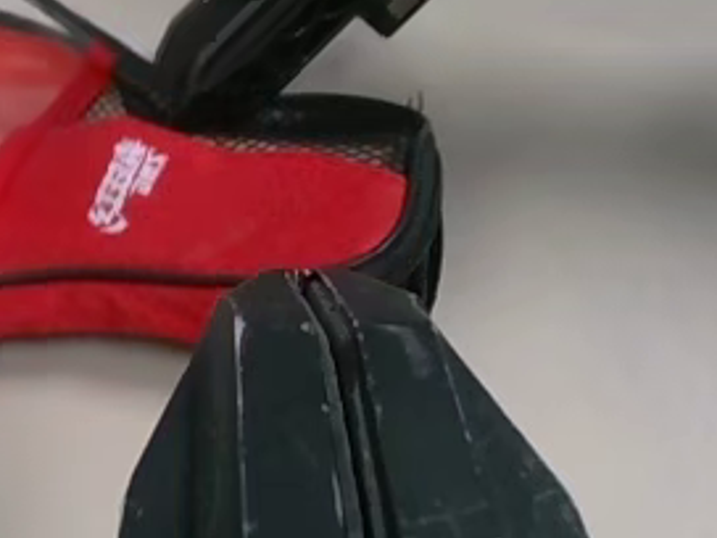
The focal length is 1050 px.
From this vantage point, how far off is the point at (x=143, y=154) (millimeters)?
About 280 mm.
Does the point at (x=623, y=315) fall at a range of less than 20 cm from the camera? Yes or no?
No.
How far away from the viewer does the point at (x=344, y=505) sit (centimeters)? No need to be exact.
About 6 cm.
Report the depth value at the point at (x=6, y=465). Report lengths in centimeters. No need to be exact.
About 23 cm.
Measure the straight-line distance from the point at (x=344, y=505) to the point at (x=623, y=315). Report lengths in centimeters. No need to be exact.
About 23 cm.
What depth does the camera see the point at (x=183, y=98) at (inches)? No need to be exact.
About 12 in.
